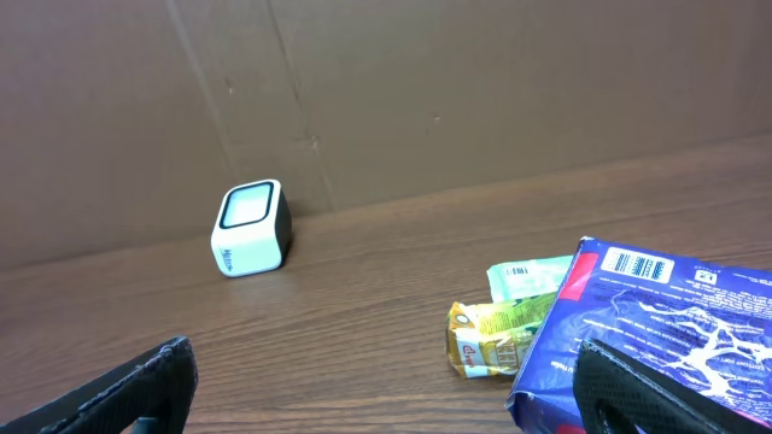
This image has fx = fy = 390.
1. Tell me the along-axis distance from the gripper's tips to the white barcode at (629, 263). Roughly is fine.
12 cm.
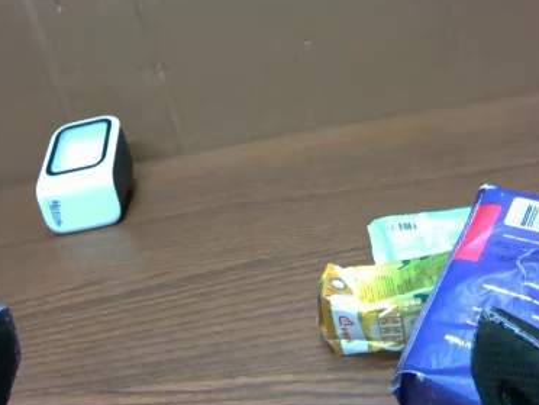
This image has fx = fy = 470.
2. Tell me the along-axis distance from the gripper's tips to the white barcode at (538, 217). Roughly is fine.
12 cm.
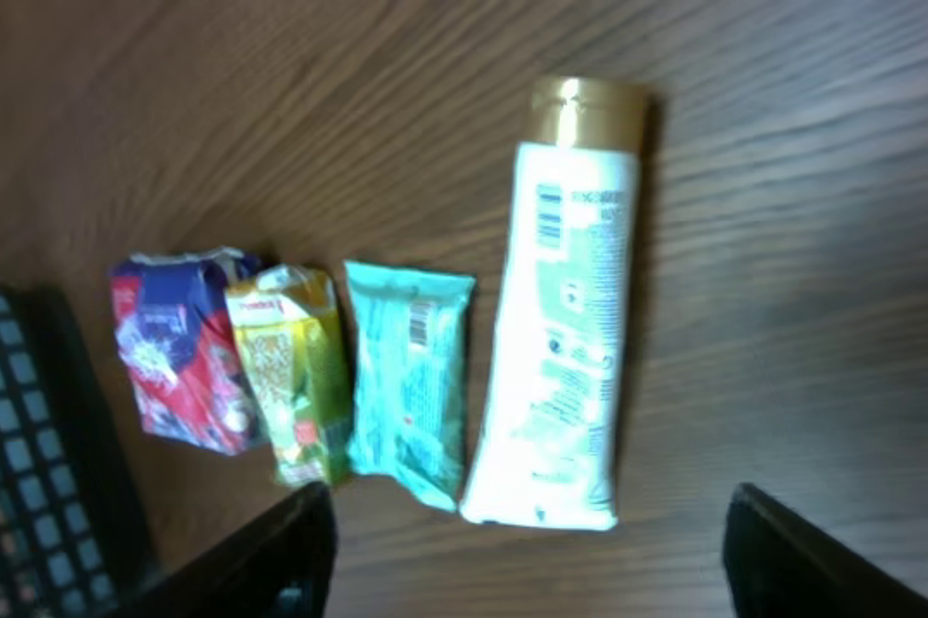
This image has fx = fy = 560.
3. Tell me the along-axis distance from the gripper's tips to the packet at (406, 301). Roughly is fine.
20 cm.
